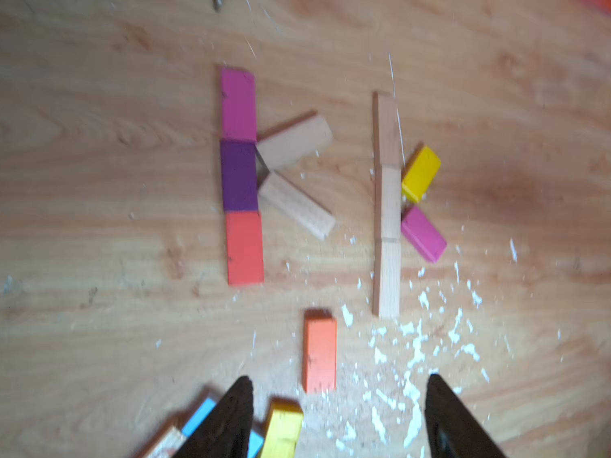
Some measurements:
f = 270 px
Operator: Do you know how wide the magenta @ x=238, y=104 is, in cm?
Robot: The estimated width of the magenta @ x=238, y=104 is 3.0 centimeters.
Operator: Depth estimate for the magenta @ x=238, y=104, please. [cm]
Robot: From the lens, the magenta @ x=238, y=104 is about 24.6 centimeters away.
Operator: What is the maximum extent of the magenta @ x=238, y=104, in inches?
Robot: Based on the photo, the length of the magenta @ x=238, y=104 is estimated at 2.5 inches.
